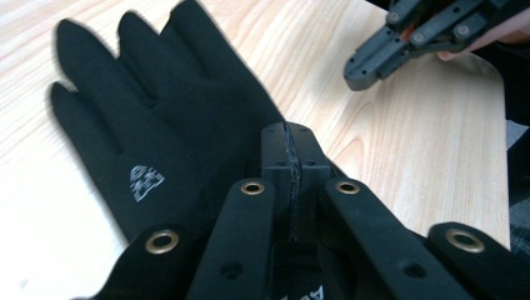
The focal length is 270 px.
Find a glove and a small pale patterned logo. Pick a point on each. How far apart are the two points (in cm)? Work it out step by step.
Glove: at (155, 143), depth ~ 15.5 cm
Small pale patterned logo: at (146, 181), depth ~ 13.8 cm
Offset across the image ~ 2.0 cm
Depth offset = 15.5 - 13.8 = 1.7 cm
Distance = sqrt(offset across the image**2 + depth offset**2) = sqrt(2.0**2 + 1.7**2) = 2.6 cm
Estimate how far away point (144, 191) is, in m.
0.135
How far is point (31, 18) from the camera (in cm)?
19.1
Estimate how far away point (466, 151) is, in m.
0.214
